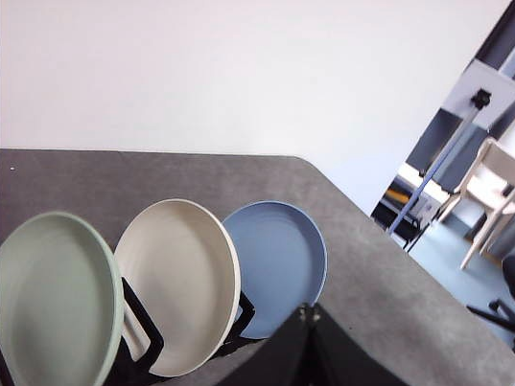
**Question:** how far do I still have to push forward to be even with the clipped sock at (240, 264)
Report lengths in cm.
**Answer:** Not found

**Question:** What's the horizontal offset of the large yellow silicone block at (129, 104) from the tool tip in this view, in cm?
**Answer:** Large yellow silicone block not found

**Question:** my fingertips and the green plate at (55, 306), less than 70 cm apart?
**Answer:** Yes

